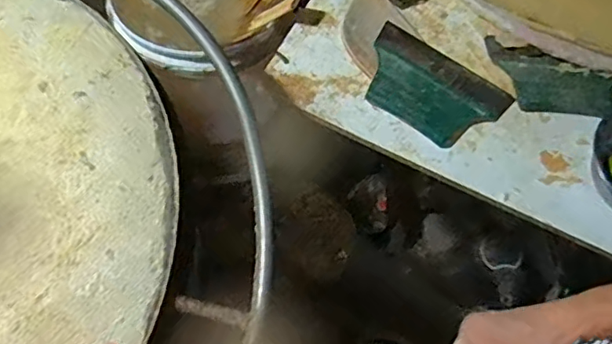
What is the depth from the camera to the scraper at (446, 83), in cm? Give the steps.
Edges: (374, 42), (498, 118)
Actual size parallel to the image plane ≈ 19.9 cm
Apparent size = √((498 − 374)² + (118 − 42)²) = 145 px
Focal length ≈ 570 px
Distance = focal length × actual size ÷ apparent size = 570 × 19.9 ÷ 145 = 78.2 cm
